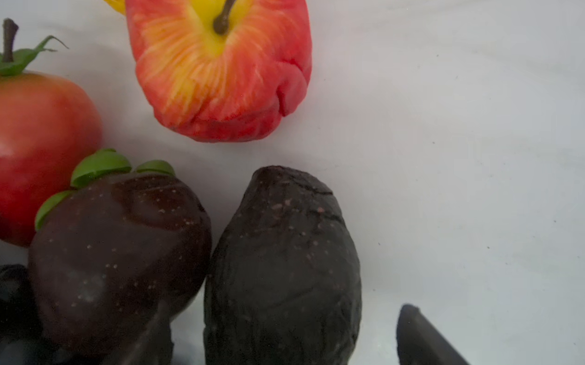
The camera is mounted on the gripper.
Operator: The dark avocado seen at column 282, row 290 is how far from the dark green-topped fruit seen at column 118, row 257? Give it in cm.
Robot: 5.0
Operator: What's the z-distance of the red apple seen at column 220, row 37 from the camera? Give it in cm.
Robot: 9.0
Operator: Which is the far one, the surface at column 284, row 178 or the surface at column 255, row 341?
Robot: surface at column 284, row 178
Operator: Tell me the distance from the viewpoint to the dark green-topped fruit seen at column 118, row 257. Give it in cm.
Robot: 9.5
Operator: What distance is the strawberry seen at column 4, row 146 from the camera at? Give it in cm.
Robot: 10.5
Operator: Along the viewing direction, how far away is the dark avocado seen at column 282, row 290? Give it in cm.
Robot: 9.4
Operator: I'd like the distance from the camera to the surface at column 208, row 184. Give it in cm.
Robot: 14.9
